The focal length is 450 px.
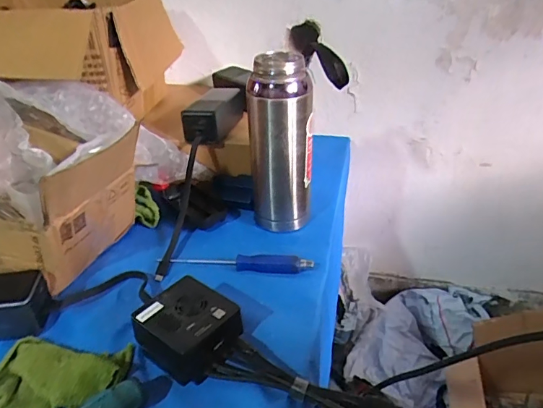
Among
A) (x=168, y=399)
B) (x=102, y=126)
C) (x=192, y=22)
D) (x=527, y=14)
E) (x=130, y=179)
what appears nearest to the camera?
(x=168, y=399)

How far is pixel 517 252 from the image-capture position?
901 mm

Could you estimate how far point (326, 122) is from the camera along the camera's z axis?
33.16 inches

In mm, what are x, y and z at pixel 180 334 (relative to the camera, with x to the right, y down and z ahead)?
(-80, 115, 395)

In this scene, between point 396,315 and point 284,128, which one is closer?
point 284,128

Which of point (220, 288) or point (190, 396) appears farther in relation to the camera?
point (220, 288)

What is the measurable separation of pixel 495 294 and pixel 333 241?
0.548 meters

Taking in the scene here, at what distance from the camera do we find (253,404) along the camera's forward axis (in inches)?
15.02

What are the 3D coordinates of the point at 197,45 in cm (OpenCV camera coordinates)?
(-14.5, -31.0, 87.3)

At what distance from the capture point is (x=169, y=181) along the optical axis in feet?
2.120

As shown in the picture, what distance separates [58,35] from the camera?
1.834 feet

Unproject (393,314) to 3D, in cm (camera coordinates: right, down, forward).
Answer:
(26.0, 23.4, 95.2)

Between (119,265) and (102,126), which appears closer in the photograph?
(119,265)

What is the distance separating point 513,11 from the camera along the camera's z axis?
69.9cm

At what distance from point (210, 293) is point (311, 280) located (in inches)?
5.00

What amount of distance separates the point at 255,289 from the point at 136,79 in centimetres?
34.5

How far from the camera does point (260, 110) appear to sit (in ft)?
1.667

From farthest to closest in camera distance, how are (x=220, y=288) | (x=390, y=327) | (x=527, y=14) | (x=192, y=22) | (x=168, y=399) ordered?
(x=390, y=327) → (x=192, y=22) → (x=527, y=14) → (x=220, y=288) → (x=168, y=399)

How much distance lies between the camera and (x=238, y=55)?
86.8 cm

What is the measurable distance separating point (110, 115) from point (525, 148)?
69.7cm

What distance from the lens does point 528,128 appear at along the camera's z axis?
781mm

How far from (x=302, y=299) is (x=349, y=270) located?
0.478 m

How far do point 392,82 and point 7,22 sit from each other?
58.3 cm
